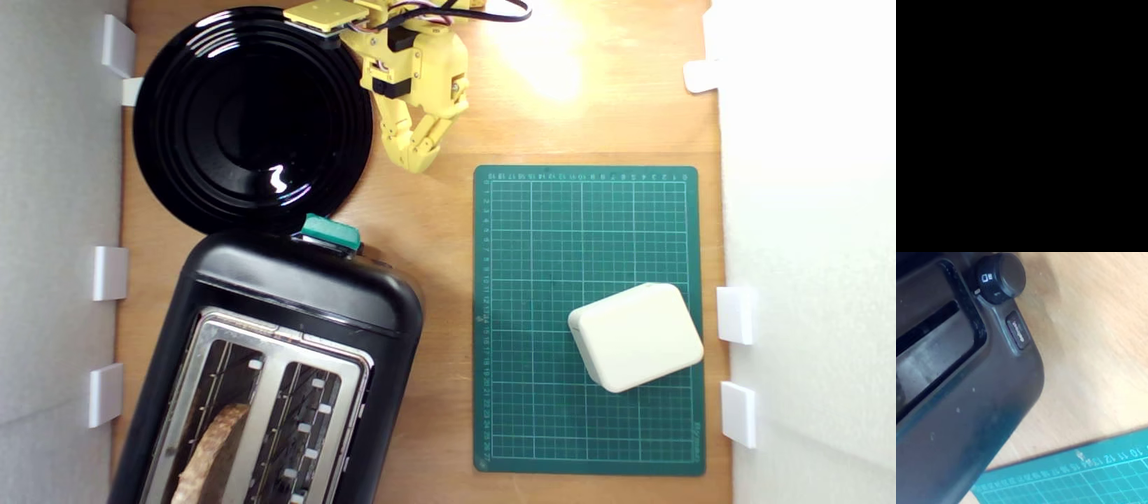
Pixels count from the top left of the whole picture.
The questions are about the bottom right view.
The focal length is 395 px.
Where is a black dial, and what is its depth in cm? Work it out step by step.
Position in the image: (1001, 278)
Opposite edges: (994, 253), (1006, 300)
Size in the image = √((1006 - 994)² + (300 - 253)²) = 49 px
True size ≈ 3.6 cm
Depth = focal length · true size / size in the image = 395 · 3.6 / 49 = 29.0 cm
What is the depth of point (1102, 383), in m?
0.36
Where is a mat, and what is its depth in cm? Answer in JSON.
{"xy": [1142, 467], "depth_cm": 37.9}
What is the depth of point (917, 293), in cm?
26.0
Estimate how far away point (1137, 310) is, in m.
0.31
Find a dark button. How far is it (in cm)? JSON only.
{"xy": [1017, 329], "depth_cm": 32.3}
